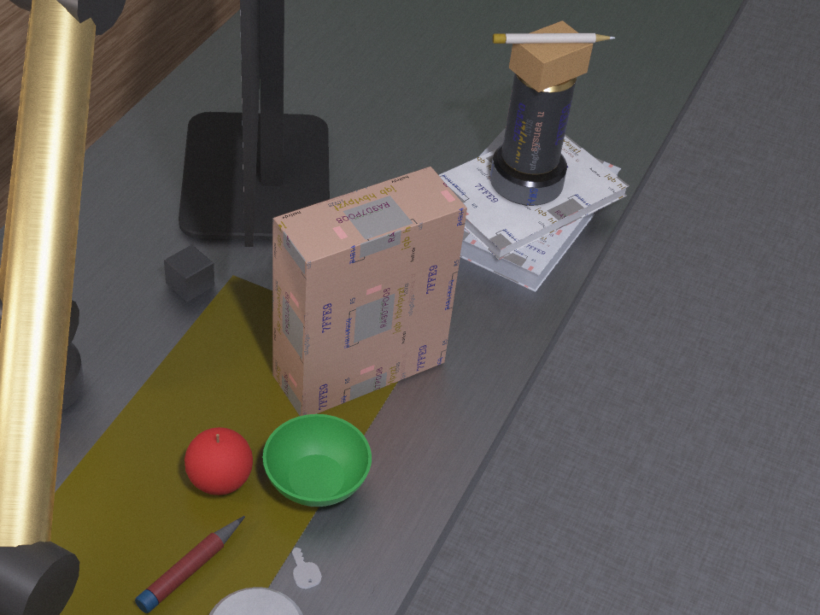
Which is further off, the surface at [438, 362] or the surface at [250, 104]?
surface at [438, 362]
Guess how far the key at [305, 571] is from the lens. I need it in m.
1.15
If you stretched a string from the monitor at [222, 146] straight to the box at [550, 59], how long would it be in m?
0.43
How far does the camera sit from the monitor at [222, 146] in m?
1.54
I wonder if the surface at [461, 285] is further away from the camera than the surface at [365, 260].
yes
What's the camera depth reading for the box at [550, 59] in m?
1.32
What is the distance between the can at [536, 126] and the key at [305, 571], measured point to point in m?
0.54
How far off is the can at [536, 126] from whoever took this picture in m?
1.39
